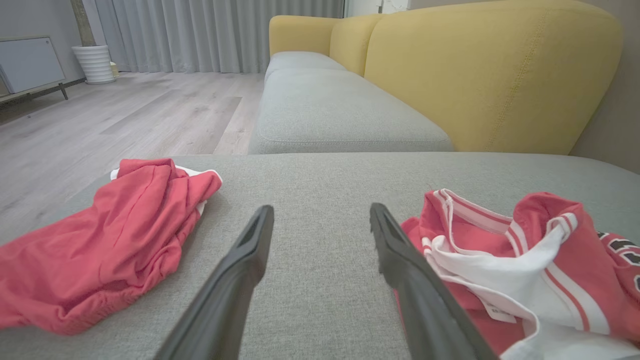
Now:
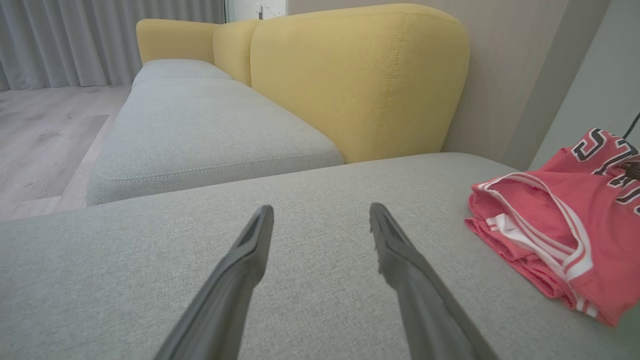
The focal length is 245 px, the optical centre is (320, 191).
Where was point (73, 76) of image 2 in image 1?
[216, 63]
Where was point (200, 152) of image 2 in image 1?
[332, 128]
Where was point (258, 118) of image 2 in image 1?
[377, 105]
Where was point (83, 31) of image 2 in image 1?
[228, 26]
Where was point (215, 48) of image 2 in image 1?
[332, 41]
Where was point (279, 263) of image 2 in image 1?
[410, 205]
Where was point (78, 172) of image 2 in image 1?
[222, 138]
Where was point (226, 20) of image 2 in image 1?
[344, 14]
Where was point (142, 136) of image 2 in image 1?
[289, 112]
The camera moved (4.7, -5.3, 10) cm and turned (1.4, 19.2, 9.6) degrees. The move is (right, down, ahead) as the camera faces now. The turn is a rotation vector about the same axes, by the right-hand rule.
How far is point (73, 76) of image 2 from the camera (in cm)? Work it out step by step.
In image 1: (216, 63)
Lens distortion: too large to triangulate
Depth ≈ 255.9 cm
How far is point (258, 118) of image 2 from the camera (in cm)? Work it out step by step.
In image 1: (377, 105)
Lens distortion: small
With the camera's turn undone = (377, 105) rotated by (-1.4, -19.2, -9.6) degrees = (280, 111)
Disparity in x = 280 − 258 = 22 px
Pixels from centre = 280 − 320 = -40 px
Depth = (focal length × move right − pixels from centre × move ahead) ÷ disparity = (245 × 4.7 − (-40) × 10) ÷ 22 = (1151.5 − (-400)) ÷ 22 = 1551.5 ÷ 22 = 70.5 cm
